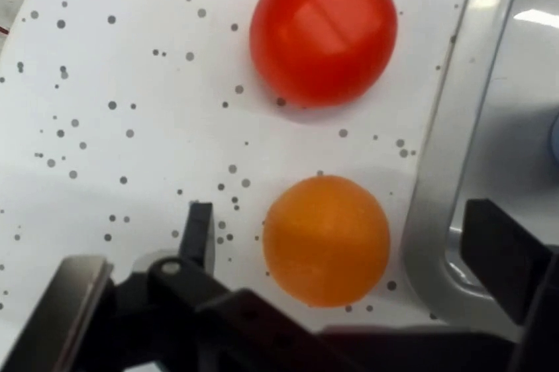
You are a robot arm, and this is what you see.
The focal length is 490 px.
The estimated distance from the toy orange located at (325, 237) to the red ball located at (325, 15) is 66 millimetres.
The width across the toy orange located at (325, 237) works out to 39 millimetres.
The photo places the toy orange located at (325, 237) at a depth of 144 millimetres.
